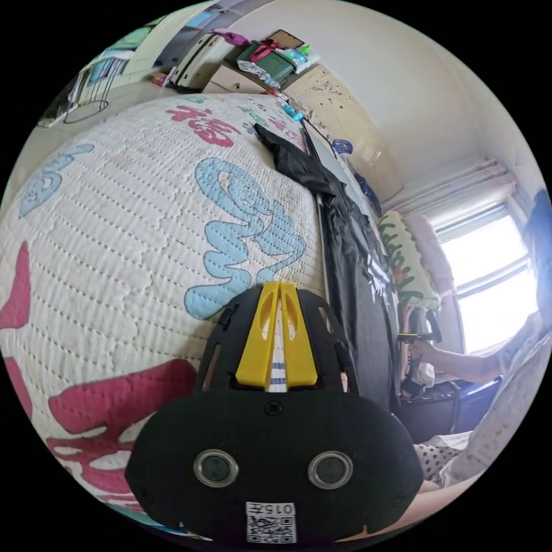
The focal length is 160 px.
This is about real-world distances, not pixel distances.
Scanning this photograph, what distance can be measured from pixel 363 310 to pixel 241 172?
0.26m

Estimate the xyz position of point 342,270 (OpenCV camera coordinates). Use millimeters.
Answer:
(95, -15, 225)

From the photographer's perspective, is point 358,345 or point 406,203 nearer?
point 358,345

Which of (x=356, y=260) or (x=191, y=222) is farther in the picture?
(x=356, y=260)

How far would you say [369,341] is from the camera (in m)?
0.23

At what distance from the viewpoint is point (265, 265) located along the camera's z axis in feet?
0.47

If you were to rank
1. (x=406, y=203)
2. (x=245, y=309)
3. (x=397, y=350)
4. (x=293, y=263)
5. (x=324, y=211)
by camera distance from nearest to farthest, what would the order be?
(x=245, y=309) < (x=293, y=263) < (x=324, y=211) < (x=397, y=350) < (x=406, y=203)

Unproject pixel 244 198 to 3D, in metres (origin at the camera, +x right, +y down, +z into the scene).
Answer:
(-0.033, -0.083, 0.146)

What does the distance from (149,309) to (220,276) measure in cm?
5.2

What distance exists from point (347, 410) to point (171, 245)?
0.387 ft

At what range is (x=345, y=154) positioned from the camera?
129.9cm

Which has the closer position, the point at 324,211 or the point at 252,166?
the point at 252,166

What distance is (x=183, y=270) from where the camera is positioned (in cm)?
8.7

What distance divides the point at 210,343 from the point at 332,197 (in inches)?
12.08

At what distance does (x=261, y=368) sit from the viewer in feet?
0.21

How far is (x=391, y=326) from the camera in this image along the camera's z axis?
0.39 metres

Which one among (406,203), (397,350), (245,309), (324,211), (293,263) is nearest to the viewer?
(245,309)

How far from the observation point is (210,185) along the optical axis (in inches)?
4.63

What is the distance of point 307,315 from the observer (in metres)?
0.09

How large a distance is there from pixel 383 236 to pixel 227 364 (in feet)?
4.74

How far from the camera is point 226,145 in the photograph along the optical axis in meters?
0.15

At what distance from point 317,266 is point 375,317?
0.626 ft

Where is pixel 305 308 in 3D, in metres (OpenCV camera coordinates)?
(0.017, 0.017, 0.098)
